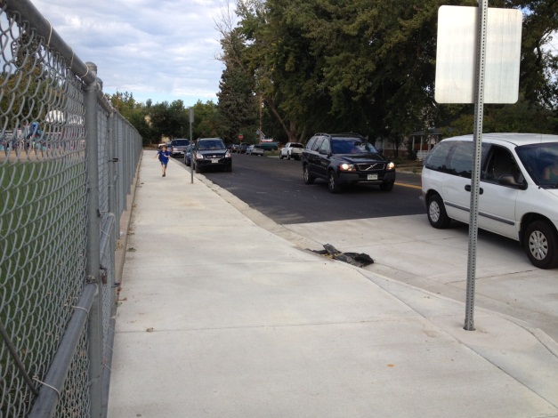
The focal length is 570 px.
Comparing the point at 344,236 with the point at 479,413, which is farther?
the point at 344,236

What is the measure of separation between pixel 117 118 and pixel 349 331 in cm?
651

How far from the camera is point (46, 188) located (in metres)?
2.01

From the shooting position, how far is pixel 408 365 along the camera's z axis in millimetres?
4387

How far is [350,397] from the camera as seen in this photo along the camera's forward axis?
12.7ft

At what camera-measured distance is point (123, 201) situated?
11.4 meters

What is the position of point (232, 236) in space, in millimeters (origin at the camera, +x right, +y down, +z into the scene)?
(-805, 472, 9828)

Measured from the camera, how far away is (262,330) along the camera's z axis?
202 inches

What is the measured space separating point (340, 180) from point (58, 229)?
14.3 metres

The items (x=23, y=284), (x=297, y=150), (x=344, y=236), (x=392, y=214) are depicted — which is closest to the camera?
(x=23, y=284)

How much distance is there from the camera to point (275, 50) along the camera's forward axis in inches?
1502

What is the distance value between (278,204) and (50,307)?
41.7ft

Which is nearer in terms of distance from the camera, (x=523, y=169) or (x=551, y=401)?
(x=551, y=401)

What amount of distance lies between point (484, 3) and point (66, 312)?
4.44 metres

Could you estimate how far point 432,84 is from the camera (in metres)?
32.8

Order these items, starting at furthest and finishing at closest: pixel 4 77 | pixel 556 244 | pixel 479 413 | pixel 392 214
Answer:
pixel 392 214
pixel 556 244
pixel 479 413
pixel 4 77

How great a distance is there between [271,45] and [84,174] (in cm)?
3776

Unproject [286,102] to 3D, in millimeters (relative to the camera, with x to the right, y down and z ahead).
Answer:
(505, -7544, 40094)

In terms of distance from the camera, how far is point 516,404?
3.81 meters

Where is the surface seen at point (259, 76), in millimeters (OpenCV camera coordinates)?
(-1740, -11822, 50219)

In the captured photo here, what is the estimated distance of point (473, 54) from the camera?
5199 mm

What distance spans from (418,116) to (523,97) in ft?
19.2

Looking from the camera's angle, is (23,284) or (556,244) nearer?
(23,284)
